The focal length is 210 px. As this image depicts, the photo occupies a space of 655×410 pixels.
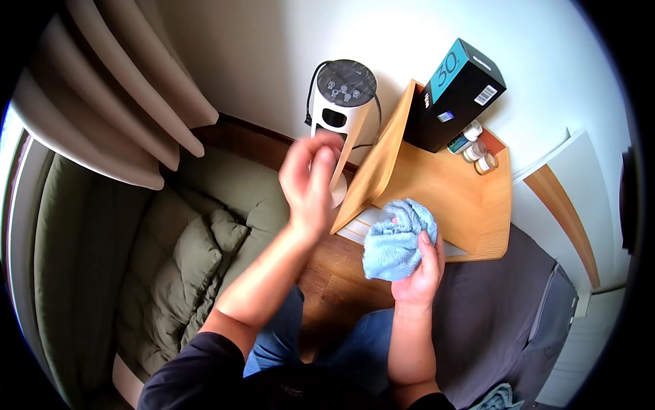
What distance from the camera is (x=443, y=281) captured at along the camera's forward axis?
18.10 inches

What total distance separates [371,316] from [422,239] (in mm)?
377

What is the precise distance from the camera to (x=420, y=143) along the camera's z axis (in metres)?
0.420

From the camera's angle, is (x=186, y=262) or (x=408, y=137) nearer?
(x=408, y=137)

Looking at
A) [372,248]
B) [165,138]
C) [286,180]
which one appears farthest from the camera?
[165,138]

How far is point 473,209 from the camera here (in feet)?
1.317

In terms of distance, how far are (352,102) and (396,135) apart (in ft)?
0.333

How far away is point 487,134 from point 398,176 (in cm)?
28.5

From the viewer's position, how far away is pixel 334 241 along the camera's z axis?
2.771 ft

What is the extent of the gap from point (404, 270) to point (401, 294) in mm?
52

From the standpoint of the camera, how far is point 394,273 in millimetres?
271

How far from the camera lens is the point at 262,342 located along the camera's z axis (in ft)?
1.151

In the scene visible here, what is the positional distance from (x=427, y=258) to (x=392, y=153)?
17.2cm

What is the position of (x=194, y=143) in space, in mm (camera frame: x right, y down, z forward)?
(-366, -171, 531)

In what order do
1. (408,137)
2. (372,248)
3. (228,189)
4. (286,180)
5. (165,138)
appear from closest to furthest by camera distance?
(286,180) < (372,248) < (408,137) < (165,138) < (228,189)

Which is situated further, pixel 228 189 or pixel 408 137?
pixel 228 189

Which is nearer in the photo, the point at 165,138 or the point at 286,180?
the point at 286,180

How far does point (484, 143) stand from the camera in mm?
399

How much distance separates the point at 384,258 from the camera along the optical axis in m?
0.266

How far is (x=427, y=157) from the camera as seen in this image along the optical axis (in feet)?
1.430

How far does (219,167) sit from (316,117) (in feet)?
1.582

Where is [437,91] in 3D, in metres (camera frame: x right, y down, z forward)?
(0.215, -0.195, 0.294)

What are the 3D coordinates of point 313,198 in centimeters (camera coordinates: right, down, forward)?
(-0.4, -0.2, 24.2)
